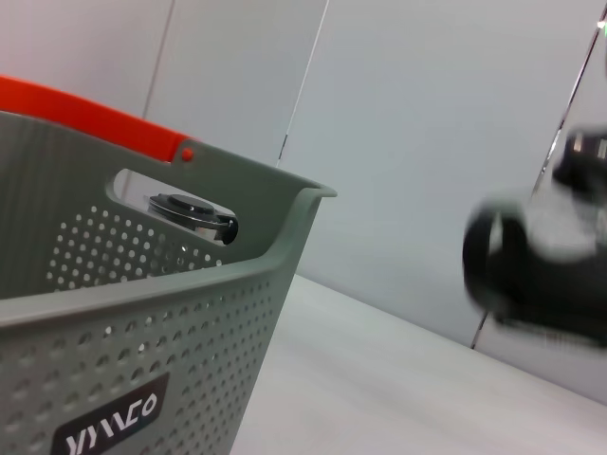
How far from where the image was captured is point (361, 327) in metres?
0.758

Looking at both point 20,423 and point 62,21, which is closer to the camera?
point 20,423

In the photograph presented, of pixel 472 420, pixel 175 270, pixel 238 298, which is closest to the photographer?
pixel 238 298

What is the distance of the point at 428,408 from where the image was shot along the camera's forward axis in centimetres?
57.2

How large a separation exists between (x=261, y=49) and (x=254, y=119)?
94mm

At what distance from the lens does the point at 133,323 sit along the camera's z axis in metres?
0.195

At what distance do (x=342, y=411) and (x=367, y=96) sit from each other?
0.503 metres

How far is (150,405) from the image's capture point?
0.740ft

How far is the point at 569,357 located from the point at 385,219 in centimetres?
31.1

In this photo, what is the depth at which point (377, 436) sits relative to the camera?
483 millimetres

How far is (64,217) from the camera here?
0.435 meters

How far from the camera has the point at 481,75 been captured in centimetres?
79.3

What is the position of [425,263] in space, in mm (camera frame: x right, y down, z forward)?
(187, 47, 845)

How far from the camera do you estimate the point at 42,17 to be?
462 millimetres

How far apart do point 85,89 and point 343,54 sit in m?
0.445

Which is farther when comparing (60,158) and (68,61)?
(68,61)

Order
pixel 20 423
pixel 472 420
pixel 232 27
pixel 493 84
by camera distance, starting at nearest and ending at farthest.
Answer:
1. pixel 20 423
2. pixel 472 420
3. pixel 232 27
4. pixel 493 84

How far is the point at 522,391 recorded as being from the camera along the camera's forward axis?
2.330ft

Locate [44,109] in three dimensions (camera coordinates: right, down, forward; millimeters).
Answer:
(-184, -88, 424)

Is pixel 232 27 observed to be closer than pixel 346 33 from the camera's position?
Yes

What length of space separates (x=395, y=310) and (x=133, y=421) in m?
0.685

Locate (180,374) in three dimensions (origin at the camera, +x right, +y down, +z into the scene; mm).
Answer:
(-48, 60, 241)

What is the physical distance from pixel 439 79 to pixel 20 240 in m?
0.597
